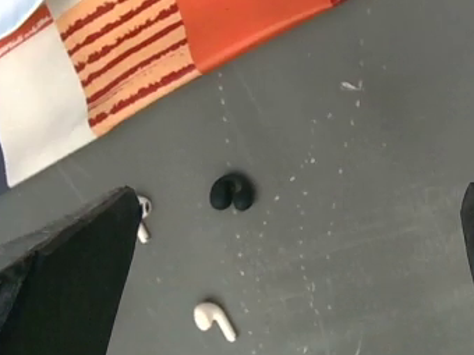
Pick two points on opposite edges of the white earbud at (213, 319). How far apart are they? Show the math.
Real size ≈ 2.7 cm
Edge pixels: (195, 312), (233, 327)
Apparent size = √((233 − 195)² + (327 − 312)²) = 41 px
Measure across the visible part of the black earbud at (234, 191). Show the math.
Real size ≈ 2.6 cm
Edge pixels: (211, 190), (254, 193)
Apparent size = √((254 − 211)² + (193 − 190)²) = 43 px
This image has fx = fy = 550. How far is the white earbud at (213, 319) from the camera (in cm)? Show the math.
Distance = focal length × real size ÷ apparent size = 550 × 2.7 ÷ 41 = 36.2 cm
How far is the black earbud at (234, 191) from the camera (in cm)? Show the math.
Distance = focal length × real size ÷ apparent size = 550 × 2.6 ÷ 43 = 33.3 cm
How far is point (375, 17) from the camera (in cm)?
30.5
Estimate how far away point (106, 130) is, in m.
0.361
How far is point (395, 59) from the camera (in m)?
0.303
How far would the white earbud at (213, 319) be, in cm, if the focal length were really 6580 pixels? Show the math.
Distance = focal length × real size ÷ apparent size = 6580 × 2.7 ÷ 41 = 433.3 cm
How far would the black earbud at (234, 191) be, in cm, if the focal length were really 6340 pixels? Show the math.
Distance = focal length × real size ÷ apparent size = 6340 × 2.6 ÷ 43 = 383.3 cm
